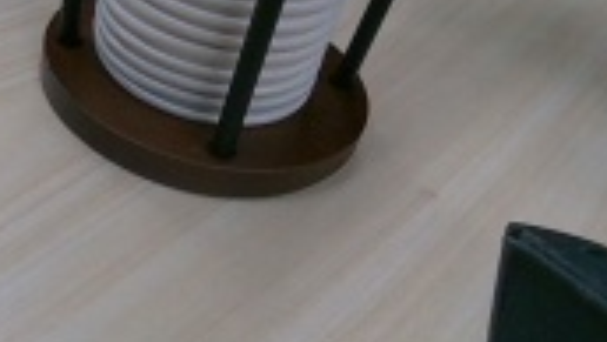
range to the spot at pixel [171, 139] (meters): 0.216
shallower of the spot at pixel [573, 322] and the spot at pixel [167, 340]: spot at pixel [573, 322]
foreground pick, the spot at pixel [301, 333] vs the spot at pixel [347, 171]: spot at pixel [301, 333]
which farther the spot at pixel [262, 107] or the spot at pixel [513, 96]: spot at pixel [513, 96]
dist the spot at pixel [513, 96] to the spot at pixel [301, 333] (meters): 0.177
